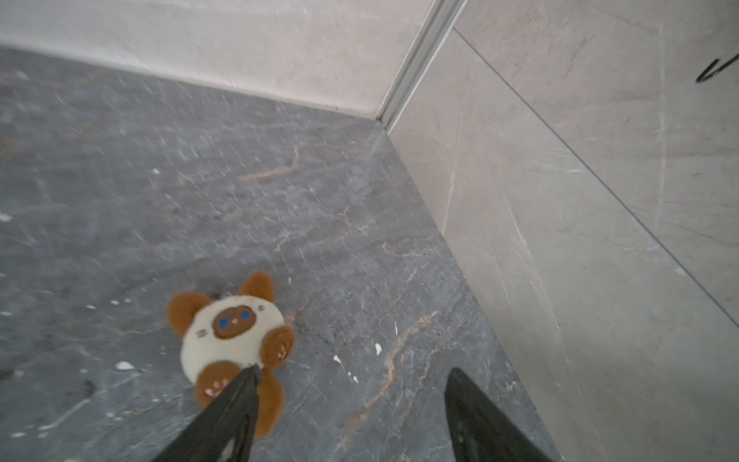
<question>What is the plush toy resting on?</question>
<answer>The plush toy is on a dark grey marble-patterned surface.</answer>
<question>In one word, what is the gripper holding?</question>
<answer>Nothing</answer>
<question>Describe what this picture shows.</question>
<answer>A brown and white plush toy lies on a dark grey marbled surface beside pale marbled walls, with two dark gripper fingertips at the bottom edge.</answer>
<question>Quick one: depth of the brown-and-cream plush toy at pixel column 229, row 332? Give it in cm.</question>
<answer>18.7</answer>
